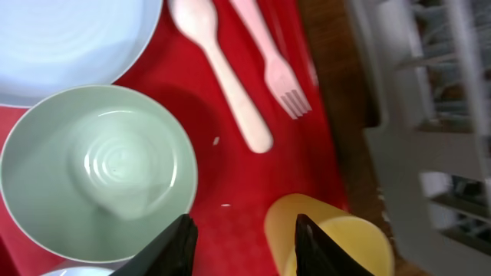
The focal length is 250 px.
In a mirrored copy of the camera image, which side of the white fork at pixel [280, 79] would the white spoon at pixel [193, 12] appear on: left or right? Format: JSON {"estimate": "right"}
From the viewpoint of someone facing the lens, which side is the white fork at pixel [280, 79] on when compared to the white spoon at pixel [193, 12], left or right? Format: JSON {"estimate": "left"}
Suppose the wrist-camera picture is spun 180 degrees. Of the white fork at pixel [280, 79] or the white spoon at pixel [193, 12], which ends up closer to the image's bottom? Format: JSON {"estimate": "the white spoon"}
